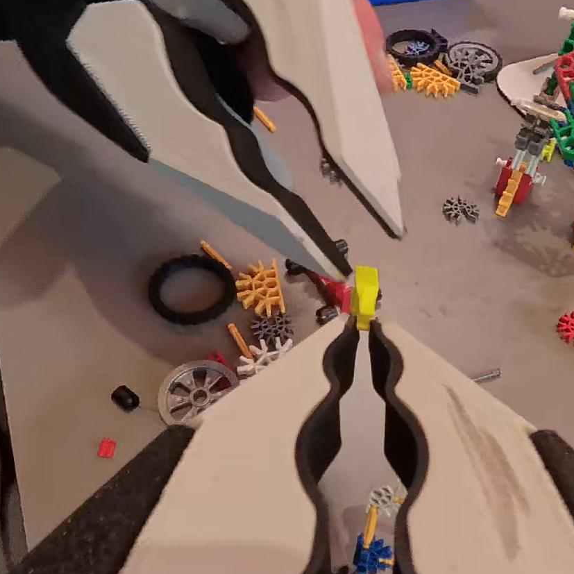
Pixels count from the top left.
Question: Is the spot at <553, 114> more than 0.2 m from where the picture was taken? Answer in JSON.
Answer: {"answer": true}

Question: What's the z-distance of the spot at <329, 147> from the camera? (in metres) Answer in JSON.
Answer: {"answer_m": 0.147}

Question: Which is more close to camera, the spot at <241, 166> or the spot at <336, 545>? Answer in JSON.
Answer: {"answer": "spot at <241, 166>"}

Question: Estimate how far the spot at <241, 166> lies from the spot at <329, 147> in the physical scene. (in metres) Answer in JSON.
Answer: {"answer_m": 0.026}

